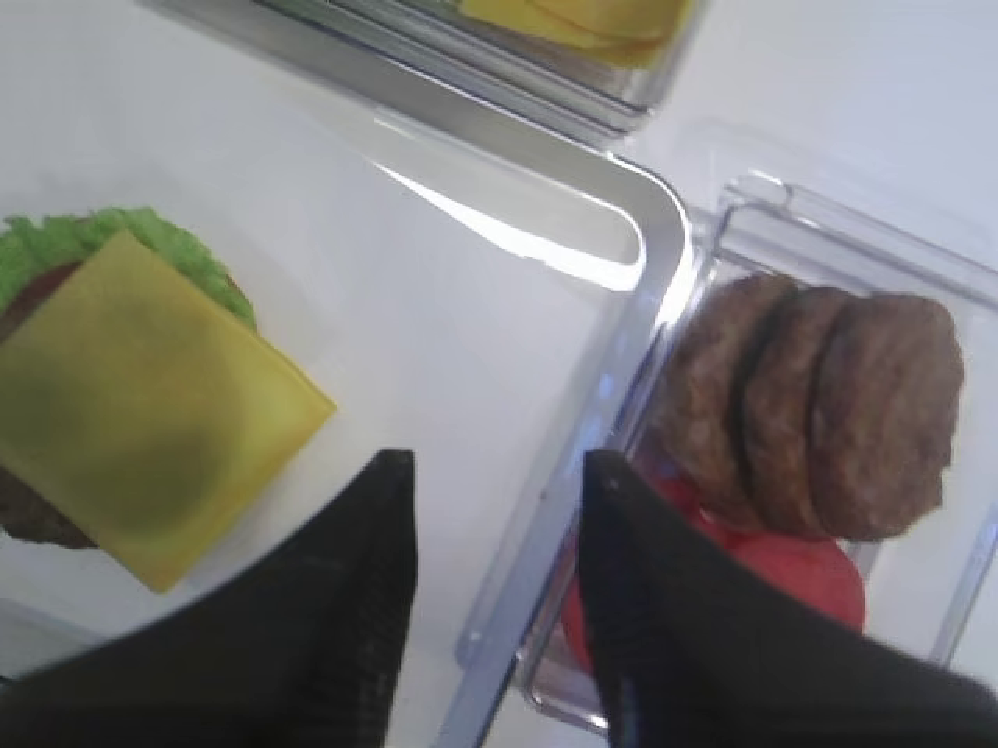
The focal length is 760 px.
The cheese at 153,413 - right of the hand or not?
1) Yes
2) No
2
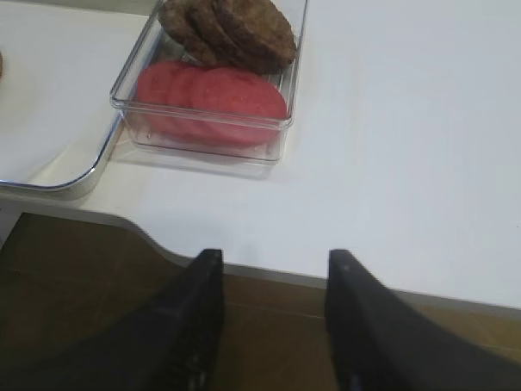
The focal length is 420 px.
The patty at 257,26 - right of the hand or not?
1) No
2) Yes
1
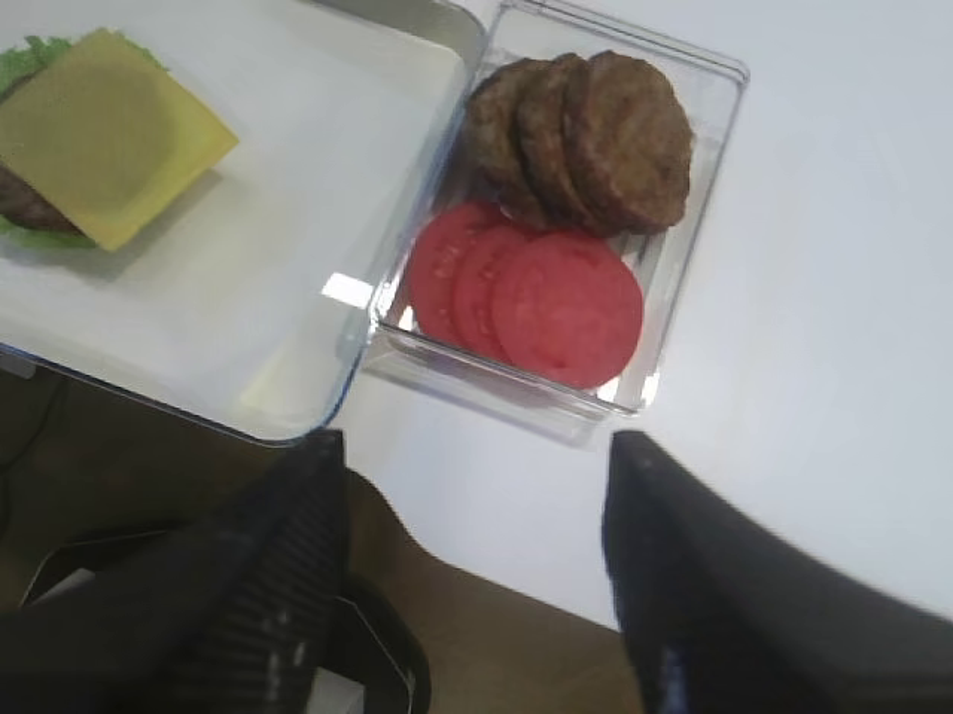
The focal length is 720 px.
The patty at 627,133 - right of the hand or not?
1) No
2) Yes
2
